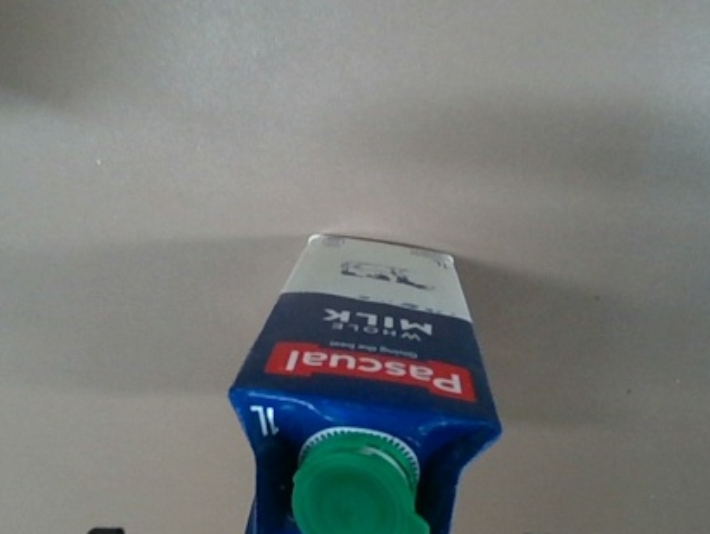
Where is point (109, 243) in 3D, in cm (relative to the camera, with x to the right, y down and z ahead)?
(-12.9, -1.2, 35.6)

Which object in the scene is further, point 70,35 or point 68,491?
point 68,491

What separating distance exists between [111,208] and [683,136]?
288mm

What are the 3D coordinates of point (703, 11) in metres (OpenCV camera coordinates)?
(0.161, -0.117, 0.313)

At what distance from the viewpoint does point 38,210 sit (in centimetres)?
35.4

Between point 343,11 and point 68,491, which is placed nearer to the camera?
point 343,11

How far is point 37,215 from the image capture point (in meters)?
0.35

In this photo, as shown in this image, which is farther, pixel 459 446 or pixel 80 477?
pixel 80 477

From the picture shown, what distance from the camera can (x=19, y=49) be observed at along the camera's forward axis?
1.094 feet

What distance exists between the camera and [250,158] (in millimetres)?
341

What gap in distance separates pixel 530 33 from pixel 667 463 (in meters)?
0.25

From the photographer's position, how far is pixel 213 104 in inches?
13.21

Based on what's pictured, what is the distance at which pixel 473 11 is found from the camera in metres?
0.32

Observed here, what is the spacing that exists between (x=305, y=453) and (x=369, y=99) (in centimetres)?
20.9

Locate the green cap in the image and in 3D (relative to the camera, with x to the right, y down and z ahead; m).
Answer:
(359, 501), at (0.001, 0.057, 0.158)

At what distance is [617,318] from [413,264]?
0.12 m

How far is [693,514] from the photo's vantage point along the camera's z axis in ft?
1.24

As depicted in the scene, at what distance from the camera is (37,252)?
0.36 m
